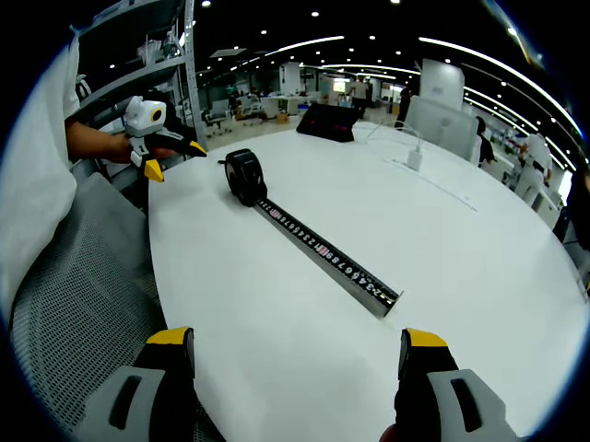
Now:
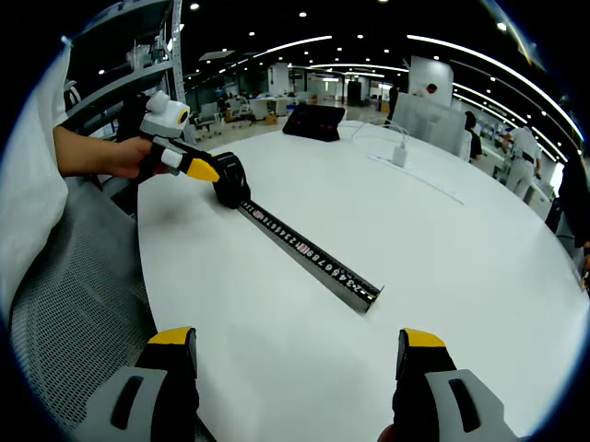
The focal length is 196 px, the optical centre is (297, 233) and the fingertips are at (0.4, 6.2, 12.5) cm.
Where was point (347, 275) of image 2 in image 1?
[366, 279]
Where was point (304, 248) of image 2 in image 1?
[324, 249]
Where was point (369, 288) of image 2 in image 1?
[389, 293]
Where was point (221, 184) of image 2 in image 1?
[237, 181]
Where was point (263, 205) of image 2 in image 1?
[280, 204]
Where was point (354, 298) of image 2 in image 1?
[373, 302]
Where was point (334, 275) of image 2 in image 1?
[354, 279]
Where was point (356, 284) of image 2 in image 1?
[376, 288]
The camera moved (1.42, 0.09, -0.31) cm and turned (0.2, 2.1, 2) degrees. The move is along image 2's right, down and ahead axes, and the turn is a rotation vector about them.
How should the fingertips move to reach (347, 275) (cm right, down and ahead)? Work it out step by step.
Same point in image 1: (366, 279)
Lens distortion: too large to triangulate
Depth ≈ 19.6 cm
Right of the camera ≈ 5.2 cm
Down from the camera ≈ 4.4 cm
Offset = (right, down, depth) − fingertips = (5.2, 4.4, 19.6) − (0.4, 6.2, 12.5) = (4.8, -1.8, 7.1) cm
Between the fingers? no
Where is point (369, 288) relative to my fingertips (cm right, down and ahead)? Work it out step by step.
Same point in image 1: (389, 293)
Lens distortion: too large to triangulate
Depth ≈ 18.0 cm
Right of the camera ≈ 7.2 cm
Down from the camera ≈ 5.5 cm
Offset = (right, down, depth) − fingertips = (7.2, 5.5, 18.0) − (0.4, 6.2, 12.5) = (6.8, -0.7, 5.5) cm
Between the fingers? no
